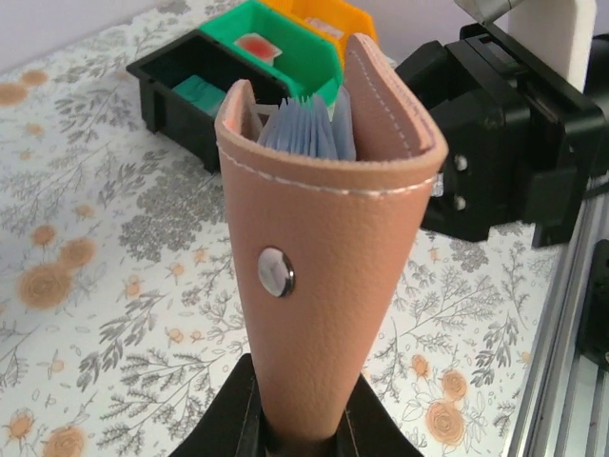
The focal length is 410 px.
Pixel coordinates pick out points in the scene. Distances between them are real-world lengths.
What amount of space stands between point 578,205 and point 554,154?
27 millimetres

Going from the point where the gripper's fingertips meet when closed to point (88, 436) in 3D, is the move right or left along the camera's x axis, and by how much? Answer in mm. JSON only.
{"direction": "left", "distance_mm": 171}

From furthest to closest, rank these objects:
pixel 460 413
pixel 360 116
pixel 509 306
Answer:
1. pixel 509 306
2. pixel 460 413
3. pixel 360 116

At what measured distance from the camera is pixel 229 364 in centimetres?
37.9

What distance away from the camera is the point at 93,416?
327mm

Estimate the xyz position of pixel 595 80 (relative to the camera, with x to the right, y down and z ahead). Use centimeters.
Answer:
(11.5, -5.8, 16.5)

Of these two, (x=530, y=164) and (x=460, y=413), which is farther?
(x=460, y=413)

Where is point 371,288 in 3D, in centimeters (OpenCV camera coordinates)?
(0.9, 0.8, 5.3)

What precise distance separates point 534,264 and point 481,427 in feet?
0.784

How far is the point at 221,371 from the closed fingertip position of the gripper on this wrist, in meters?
0.303

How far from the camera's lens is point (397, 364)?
423 millimetres

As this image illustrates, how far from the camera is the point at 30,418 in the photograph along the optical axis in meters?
0.315

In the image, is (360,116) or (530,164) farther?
(530,164)

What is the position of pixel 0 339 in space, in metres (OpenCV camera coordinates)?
(-0.259, 0.095, 0.338)

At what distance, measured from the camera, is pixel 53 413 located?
32.1cm

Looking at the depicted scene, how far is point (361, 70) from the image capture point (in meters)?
0.070

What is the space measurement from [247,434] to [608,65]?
7.54 inches

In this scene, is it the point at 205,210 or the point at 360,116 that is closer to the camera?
the point at 360,116

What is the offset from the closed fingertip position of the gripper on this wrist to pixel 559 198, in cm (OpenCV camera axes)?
(9.8, -4.5, 6.3)

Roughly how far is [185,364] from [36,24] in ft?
1.504

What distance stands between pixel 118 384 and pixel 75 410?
0.036 metres

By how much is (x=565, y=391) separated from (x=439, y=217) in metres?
0.393

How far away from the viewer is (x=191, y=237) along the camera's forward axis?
439mm

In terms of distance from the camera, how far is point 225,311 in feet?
1.327

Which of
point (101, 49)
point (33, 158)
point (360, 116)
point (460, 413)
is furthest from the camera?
point (101, 49)

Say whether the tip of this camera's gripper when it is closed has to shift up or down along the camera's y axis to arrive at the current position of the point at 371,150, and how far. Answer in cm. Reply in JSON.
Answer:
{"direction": "up", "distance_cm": 4.6}

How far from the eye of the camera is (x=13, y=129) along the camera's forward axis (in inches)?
17.80
